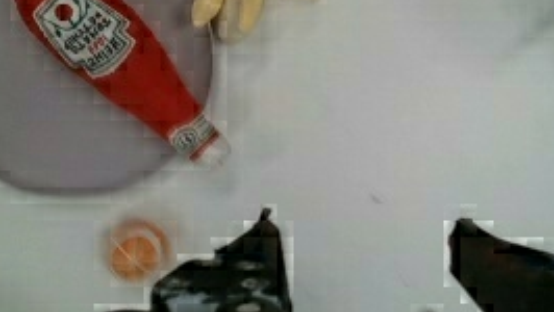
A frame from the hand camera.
How far into the scene is the point at x=215, y=80, counting from the camera? Maybe 527 mm.
Along the viewing direction, how far away is the point at x=253, y=90? Looks like 530 mm.
What is the distance between the point at x=394, y=148 and the point at x=215, y=80, measured point to point? Close to 162 mm.
The point at x=536, y=80 is how far from the camera? Estimated at 559 mm.
How much distance separates the camera from the point at x=269, y=88? Maybe 531 mm.
What is the true 3D distance from the point at x=269, y=88 to the point at x=253, y=90? It's about 14 mm.
